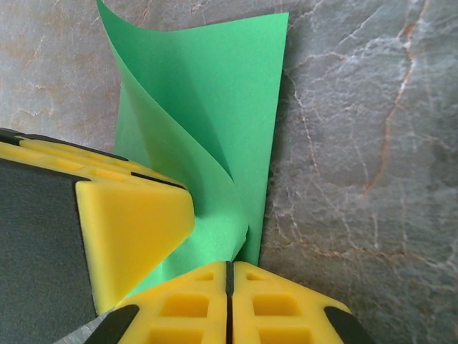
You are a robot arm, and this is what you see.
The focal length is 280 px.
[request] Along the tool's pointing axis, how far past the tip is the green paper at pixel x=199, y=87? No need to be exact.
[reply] 0.03 metres.
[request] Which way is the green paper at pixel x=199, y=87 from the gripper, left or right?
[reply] Left.
